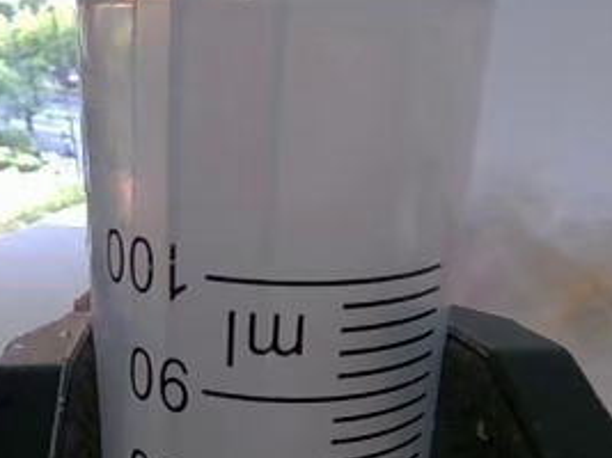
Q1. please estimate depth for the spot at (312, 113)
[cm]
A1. 7.0 cm

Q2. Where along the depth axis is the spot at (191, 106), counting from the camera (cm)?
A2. 7.0 cm

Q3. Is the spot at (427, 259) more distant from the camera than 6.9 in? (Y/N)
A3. N

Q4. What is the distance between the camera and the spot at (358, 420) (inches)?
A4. 3.0 in

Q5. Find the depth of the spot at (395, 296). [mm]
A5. 76 mm

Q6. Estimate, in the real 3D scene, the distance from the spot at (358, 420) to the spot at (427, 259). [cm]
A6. 1.4 cm

